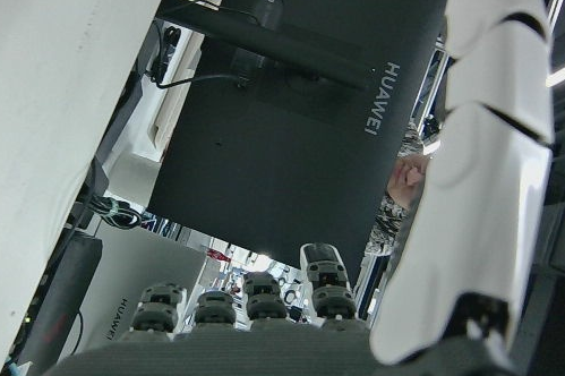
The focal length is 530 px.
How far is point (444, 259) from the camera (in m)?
0.08
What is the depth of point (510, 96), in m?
0.08
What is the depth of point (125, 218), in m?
0.74
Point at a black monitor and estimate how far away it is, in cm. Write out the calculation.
Position in the image: (279, 161)
Edge pixels: (203, 44), (409, 114)
Size in pixels = sqrt((409 - 203)**2 + (114 - 44)**2) = 218 px
True size ~ 31.3 cm
Distance from the camera = focal length * true size / size in pixels = 530 * 31.3 / 218 = 76.1 cm
